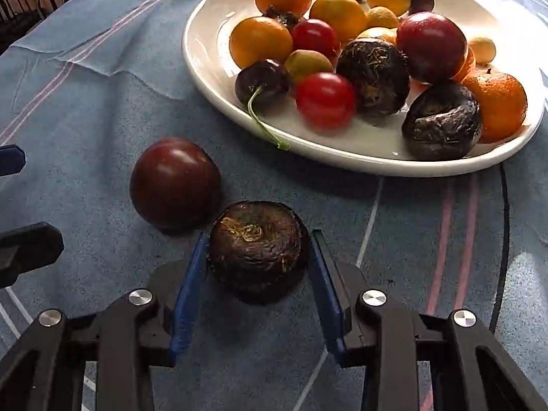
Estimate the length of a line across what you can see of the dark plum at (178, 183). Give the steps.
True span ≈ 4.0 cm
Edge pixels: (140, 216), (210, 157)
Span in the image = √((210 - 140)² + (216 - 157)²) = 92 px
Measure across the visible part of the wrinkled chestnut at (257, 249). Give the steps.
True span ≈ 4.2 cm
Edge pixels: (250, 304), (265, 201)
Span in the image = √((265 - 250)² + (304 - 201)²) = 104 px
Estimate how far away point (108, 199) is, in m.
0.16
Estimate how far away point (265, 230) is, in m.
0.12
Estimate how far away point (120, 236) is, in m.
0.14
